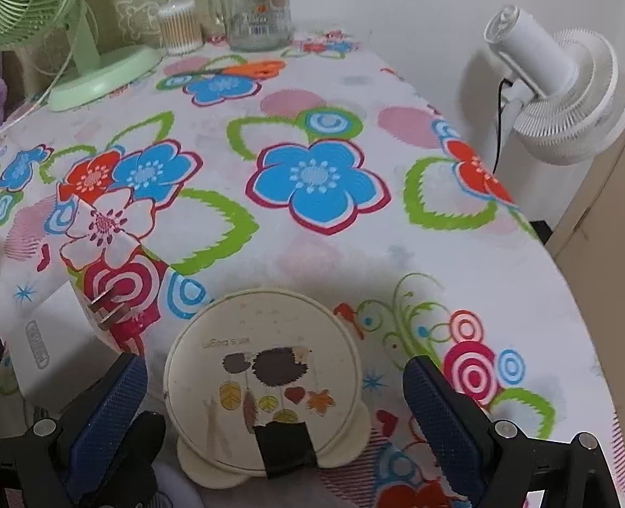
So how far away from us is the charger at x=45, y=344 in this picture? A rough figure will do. about 10 centimetres
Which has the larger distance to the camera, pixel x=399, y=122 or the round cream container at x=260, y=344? pixel x=399, y=122
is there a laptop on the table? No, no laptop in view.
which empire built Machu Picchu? The Inca Empire built it in the 15th century.
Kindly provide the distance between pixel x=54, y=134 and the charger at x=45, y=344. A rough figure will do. about 28 centimetres
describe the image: A gripper is over a table with a floral cloth, with a round cream lidded item and a white plug-in charger in front, plus fans and some jars further back.
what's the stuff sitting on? A table covered with a white cloth printed with colorful flowers.
